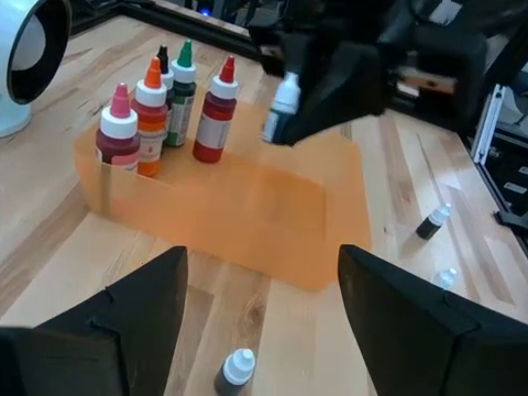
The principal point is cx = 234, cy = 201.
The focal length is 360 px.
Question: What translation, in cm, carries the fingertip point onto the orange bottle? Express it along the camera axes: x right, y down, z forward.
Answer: [-8.5, -10.4, 20.7]

